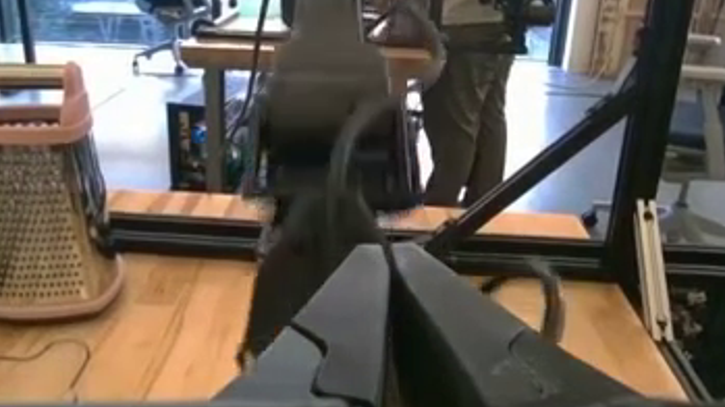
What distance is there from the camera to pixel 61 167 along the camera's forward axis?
631 mm

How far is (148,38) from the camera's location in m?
4.31

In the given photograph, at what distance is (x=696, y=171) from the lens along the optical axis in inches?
91.62

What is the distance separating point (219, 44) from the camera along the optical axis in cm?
200.6

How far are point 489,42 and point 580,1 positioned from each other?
2.92 m

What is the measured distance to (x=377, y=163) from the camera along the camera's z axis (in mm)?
327

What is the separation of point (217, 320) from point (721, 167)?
2.09 m

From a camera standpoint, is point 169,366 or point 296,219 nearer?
point 296,219

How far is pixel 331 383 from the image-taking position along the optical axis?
63mm

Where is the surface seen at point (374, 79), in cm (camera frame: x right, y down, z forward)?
(0.6, -6.3, 33.9)

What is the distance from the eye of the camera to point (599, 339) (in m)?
0.70

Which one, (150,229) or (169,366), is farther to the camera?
(150,229)

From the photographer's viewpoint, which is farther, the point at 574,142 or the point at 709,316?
the point at 709,316

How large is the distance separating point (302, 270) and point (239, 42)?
186.1 cm

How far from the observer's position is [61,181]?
63.7 cm

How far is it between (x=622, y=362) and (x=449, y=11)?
157.9 cm

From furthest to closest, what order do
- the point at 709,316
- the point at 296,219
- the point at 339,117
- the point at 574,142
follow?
the point at 709,316 > the point at 574,142 > the point at 339,117 > the point at 296,219

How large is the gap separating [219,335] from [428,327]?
624mm

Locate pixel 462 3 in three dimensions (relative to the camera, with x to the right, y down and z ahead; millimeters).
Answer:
(306, -618, 2052)

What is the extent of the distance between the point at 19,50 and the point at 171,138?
7.762 feet

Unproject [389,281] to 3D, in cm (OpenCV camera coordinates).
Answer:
(0.3, 1.0, 9.0)

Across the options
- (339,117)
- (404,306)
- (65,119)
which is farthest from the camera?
(65,119)

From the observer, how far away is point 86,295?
680 millimetres
